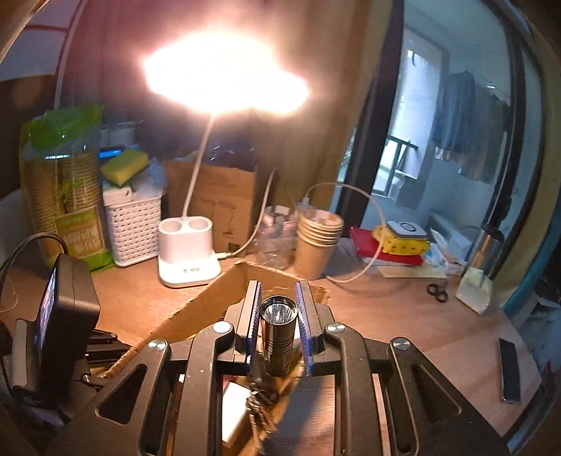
**Question:** Of the spot at pixel (382, 181) and the spot at pixel (240, 236), which one is farther from the camera?
**Answer:** the spot at pixel (382, 181)

**Question:** Of the spot at pixel (131, 230) and the spot at pixel (96, 192), which one is farther from the camera?
**Answer:** the spot at pixel (131, 230)

**Question:** Of the spot at pixel (445, 176) and the spot at pixel (249, 122), which one is farther from the camera?
**Answer:** the spot at pixel (445, 176)

**Question:** Camera-to-spot at pixel (326, 349) range? Measure in centimetres. Round it.
**Answer:** 7 cm

**Question:** What's the length of the vector from the spot at pixel (249, 122) to the spot at pixel (240, 236)? Measure in centimetres. Round it.
**Answer:** 22 cm

**Question:** From the spot at pixel (326, 349), how far is the spot at pixel (96, 192)? Measure in centimetres. Round it.
**Answer:** 35 cm

